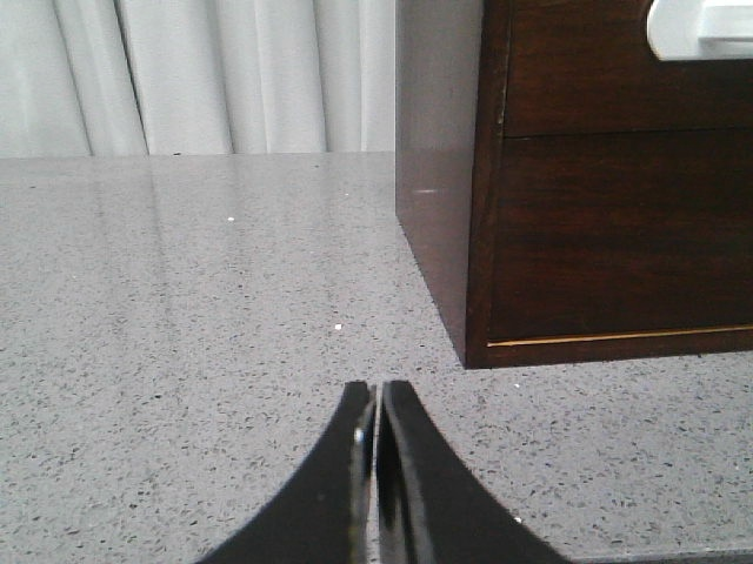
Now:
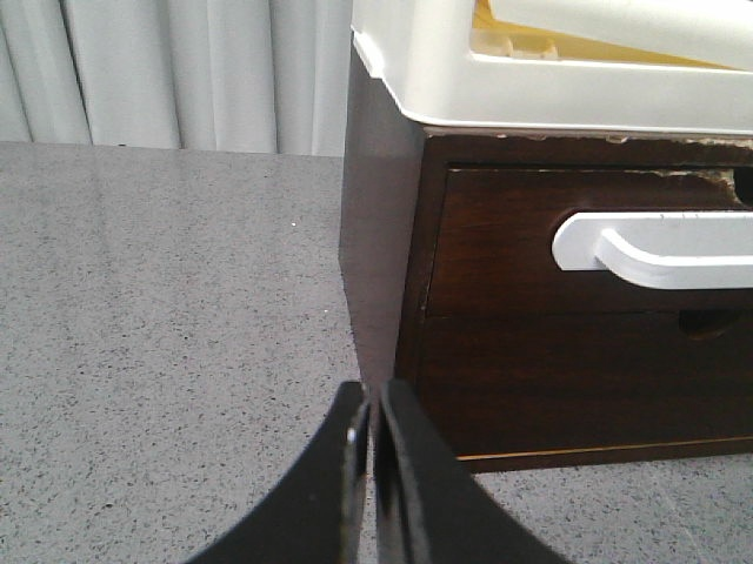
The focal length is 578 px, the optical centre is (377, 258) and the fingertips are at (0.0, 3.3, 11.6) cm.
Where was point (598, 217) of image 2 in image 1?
out of view
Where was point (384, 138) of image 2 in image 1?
out of view
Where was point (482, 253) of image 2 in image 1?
[565, 44]
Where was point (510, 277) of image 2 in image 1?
[598, 78]
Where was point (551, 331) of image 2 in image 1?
[653, 155]
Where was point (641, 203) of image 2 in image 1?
out of view
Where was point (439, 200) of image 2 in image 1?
out of view
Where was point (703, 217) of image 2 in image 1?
out of view
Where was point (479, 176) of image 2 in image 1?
out of view
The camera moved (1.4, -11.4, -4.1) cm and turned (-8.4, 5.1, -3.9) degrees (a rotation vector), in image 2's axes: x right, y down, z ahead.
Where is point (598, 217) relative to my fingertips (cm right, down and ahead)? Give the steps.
Match in image 1: out of view, so can't triangulate
Depth: about 26.2 cm
Right of the camera = (x - centre x) * depth / focal length = (598 - 377) * 26.2 / 578 = 10.0 cm
Down from the camera = (y - centre y) * depth / focal length = (217 - 258) * 26.2 / 578 = -1.9 cm
Offset = (right, down, depth) - fingertips = (10.0, -1.9, 26.2) - (0.0, 3.3, 11.6) = (10.0, -5.2, 14.6) cm
If I closed now, would that point be between the fingertips? no
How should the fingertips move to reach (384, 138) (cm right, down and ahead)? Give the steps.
Match in image 1: out of view, so can't triangulate
Depth: about 31.7 cm
Right of the camera = (x - centre x) * depth / focal length = (384 - 377) * 31.7 / 578 = 0.4 cm
Down from the camera = (y - centre y) * depth / focal length = (138 - 258) * 31.7 / 578 = -6.6 cm
Offset = (right, down, depth) - fingertips = (0.4, -6.6, 31.7) - (0.0, 3.3, 11.6) = (0.4, -9.9, 20.1) cm
If I closed now, would that point be between the fingertips? no
